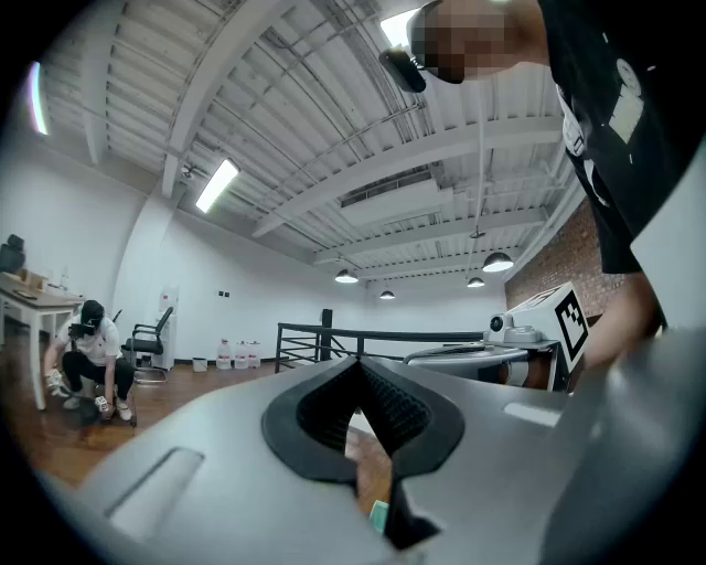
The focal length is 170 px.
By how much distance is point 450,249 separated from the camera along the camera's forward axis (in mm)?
4181

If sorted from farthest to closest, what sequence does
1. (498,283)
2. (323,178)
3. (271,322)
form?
(498,283) → (271,322) → (323,178)

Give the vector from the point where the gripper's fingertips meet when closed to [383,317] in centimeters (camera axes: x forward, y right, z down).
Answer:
(633.3, 110.3, 147.9)

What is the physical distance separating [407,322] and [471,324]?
2.29 m

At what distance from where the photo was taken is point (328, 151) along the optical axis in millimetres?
1660

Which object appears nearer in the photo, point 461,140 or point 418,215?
point 461,140

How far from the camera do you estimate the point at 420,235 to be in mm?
3153

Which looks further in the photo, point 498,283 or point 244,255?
point 498,283

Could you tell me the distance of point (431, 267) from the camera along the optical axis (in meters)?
4.75

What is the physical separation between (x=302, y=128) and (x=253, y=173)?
3.511ft

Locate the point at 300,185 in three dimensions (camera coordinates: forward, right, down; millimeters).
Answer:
(2233, -817, -1388)

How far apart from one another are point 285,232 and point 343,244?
4.718ft

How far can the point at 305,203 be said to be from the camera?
2.26 metres

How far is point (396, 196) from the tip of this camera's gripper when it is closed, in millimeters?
2272

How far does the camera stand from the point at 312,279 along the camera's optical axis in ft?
15.34

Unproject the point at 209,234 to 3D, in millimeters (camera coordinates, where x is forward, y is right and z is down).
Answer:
(2429, -2693, -816)

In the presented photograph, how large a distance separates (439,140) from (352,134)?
3.004 feet

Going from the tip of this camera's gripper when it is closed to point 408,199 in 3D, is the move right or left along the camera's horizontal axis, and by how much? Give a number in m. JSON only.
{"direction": "right", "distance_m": 0.697}

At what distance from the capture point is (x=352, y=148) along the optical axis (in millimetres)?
1643

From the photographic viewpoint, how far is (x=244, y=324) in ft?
9.64

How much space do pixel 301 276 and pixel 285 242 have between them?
1003 millimetres

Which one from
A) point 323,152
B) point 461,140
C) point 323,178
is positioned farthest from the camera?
point 323,178

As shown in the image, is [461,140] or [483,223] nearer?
[461,140]

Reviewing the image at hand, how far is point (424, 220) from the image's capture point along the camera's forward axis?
117.22 inches

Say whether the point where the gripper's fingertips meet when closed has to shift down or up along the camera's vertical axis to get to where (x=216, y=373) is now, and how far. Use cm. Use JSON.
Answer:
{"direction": "down", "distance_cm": 147.6}

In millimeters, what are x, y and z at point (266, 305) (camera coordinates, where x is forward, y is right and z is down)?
(3418, -1976, 589)

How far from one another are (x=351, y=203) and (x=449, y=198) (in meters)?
1.35
